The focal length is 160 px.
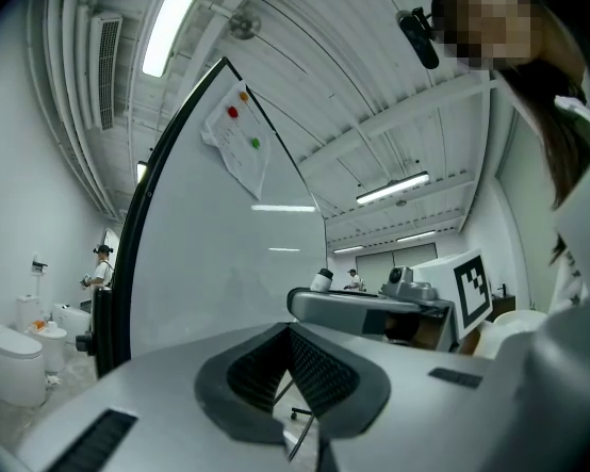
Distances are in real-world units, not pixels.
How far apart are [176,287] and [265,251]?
0.797 ft

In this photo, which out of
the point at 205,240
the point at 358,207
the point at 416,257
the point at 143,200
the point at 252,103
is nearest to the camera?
the point at 143,200

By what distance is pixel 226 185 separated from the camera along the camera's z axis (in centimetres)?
28.5

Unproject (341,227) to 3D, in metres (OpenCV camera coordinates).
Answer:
(1.270, -0.241, 4.340)

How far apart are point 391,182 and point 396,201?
916 mm

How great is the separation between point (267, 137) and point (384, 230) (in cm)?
457.4

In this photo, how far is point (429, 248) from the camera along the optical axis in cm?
400.5

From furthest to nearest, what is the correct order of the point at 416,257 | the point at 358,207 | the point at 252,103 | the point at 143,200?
the point at 416,257, the point at 358,207, the point at 252,103, the point at 143,200

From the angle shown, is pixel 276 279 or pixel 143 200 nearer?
pixel 143 200

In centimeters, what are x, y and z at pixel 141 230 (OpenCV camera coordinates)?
(-17.3, -0.9, 13.9)

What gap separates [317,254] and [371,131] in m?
1.67

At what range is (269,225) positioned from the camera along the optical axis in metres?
0.44

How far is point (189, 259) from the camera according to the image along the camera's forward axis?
198 mm

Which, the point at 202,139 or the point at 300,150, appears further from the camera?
the point at 300,150

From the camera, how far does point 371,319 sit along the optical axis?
0.10 meters

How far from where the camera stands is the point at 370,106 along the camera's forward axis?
4.936ft

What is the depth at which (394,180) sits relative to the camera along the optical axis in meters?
2.42

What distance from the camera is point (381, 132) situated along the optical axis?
5.361ft

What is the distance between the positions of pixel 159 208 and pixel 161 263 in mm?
69

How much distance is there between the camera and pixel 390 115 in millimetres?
1465

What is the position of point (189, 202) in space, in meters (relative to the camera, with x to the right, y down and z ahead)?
(-0.154, -0.050, 0.207)

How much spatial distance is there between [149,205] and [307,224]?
2.277ft
